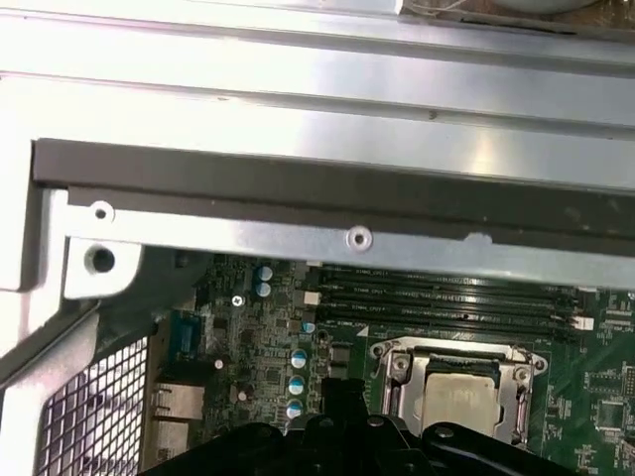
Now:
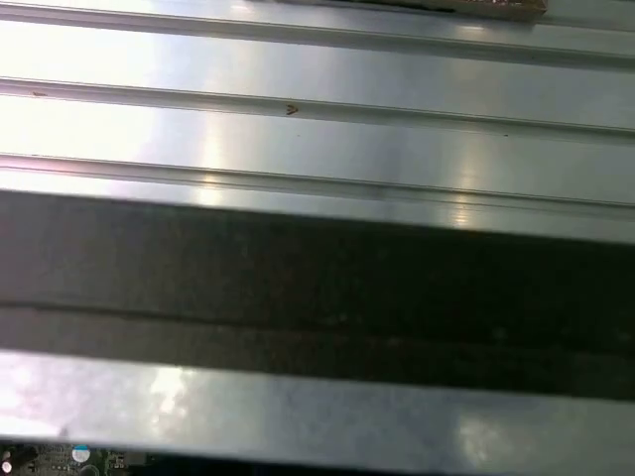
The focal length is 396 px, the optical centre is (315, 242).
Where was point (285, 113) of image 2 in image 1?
[428, 118]
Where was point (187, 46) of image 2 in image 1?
[354, 61]
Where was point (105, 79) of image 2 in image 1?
[288, 88]
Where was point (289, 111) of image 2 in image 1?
[431, 116]
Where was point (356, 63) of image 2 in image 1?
[490, 78]
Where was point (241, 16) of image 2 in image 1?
[401, 36]
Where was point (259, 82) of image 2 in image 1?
[412, 92]
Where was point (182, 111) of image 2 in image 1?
[349, 115]
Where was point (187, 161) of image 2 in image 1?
[353, 156]
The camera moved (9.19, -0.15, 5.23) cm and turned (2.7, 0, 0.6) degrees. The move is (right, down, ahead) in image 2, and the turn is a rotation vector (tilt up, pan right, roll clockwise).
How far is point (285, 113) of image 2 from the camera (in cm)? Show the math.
Same point in image 1: (428, 118)
Lens distortion: small
Corrected for the turn = (428, 118) rotated by (-2.7, 0, -0.6) degrees = (425, 137)
Shift in x = 425 - 285 = 140 px
Pixels from centre = 425 - 315 = 110 px
Depth = (focal length * move right - pixels from centre * move ahead) / shift = (396 * 9.19 - 110 * 5.23) / 140 = (3639.24 - 575.3) / 140 = 3063.94 / 140 = 21.9 cm
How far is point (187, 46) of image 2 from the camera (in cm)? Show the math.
Same point in image 1: (354, 61)
Lens distortion: small
Corrected for the turn = (354, 61) rotated by (-2.7, 0, -0.6) degrees = (351, 83)
Shift in x = 351 - 187 = 164 px
Pixels from centre = 351 - 315 = 36 px
Depth = (focal length * move right - pixels from centre * move ahead) / shift = (396 * 9.19 - 36 * 5.23) / 164 = (3639.24 - 188.28) / 164 = 3450.96 / 164 = 21.0 cm
